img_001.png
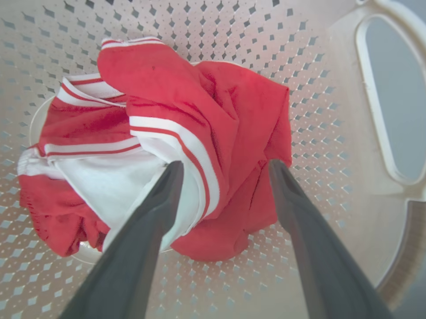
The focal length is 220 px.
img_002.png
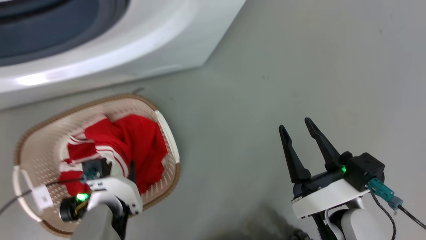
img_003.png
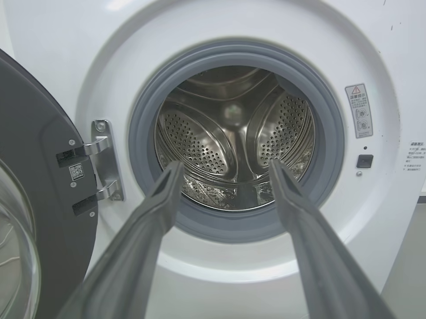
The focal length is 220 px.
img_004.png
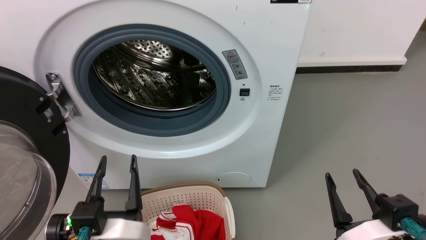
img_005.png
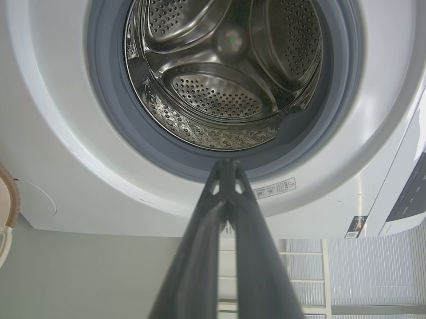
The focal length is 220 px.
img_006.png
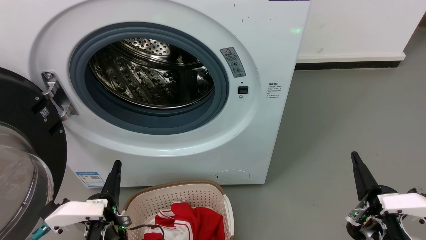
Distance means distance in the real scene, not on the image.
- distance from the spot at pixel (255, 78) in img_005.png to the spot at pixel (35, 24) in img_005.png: 52.3 centimetres
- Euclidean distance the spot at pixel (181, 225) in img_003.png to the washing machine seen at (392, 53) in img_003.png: 41.8 centimetres
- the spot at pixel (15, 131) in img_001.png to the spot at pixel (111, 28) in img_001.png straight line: 12.8 centimetres
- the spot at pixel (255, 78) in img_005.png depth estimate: 64.8 centimetres
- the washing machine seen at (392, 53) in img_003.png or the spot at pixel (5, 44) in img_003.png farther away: The spot at pixel (5, 44) in img_003.png
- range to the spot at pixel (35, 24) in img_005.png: 26.5 centimetres
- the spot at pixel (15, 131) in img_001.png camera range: 19.9 centimetres
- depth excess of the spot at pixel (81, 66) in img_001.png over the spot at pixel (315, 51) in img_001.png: 3.4 centimetres
